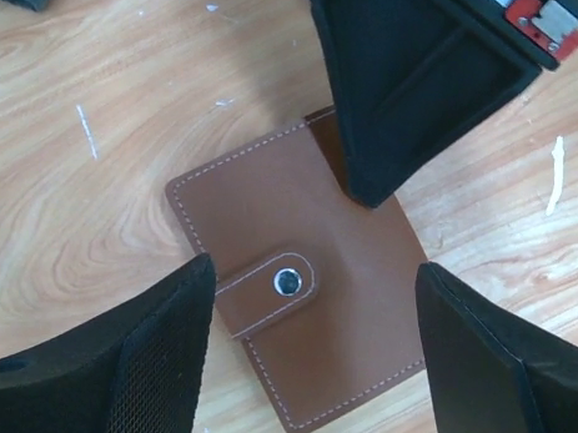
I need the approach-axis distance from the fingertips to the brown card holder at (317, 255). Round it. About 3 centimeters along the axis.
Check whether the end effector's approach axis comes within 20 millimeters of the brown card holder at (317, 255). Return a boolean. false
